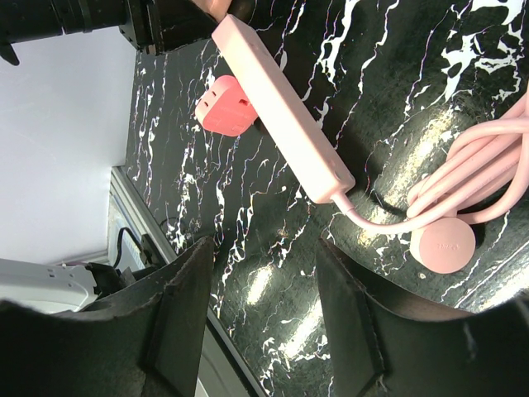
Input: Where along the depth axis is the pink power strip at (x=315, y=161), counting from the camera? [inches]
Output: 9.8in, roughly.
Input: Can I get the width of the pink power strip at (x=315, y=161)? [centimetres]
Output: Around 3.8cm, I'd say.
